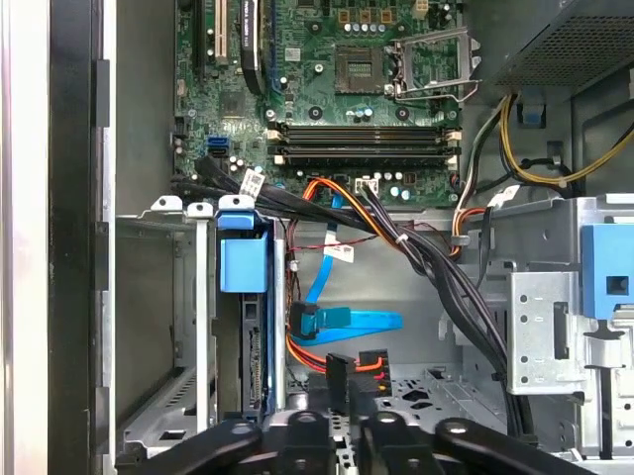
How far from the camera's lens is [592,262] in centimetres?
18.5

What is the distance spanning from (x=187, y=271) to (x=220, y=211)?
6.74 inches

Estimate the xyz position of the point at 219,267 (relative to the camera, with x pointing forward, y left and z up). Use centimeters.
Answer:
(19.6, 4.7, -1.3)

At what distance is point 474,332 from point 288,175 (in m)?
0.191

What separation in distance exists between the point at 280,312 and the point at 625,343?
17.2 centimetres

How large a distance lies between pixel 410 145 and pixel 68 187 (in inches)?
10.03

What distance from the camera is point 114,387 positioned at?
182 mm

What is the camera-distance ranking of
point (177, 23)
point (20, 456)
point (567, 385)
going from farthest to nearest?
point (177, 23) > point (567, 385) > point (20, 456)

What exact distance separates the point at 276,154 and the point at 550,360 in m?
0.232

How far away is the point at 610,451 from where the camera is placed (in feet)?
0.644

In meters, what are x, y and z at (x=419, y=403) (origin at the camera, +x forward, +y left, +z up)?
(0.292, -0.078, -0.121)

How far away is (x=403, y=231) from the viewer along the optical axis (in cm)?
28.8

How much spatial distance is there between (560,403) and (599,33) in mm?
220

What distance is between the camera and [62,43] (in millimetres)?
176

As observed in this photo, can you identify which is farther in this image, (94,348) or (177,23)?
(177,23)

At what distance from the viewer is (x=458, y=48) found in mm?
328

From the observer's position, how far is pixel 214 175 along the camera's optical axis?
0.914 ft

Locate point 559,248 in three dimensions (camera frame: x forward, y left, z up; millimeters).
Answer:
(208, -131, -4)

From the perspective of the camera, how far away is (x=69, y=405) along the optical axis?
173 mm

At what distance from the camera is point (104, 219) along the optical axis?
18.2 cm

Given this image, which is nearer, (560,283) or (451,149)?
(560,283)

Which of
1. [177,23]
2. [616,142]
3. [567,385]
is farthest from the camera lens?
[177,23]

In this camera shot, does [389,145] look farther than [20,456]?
Yes
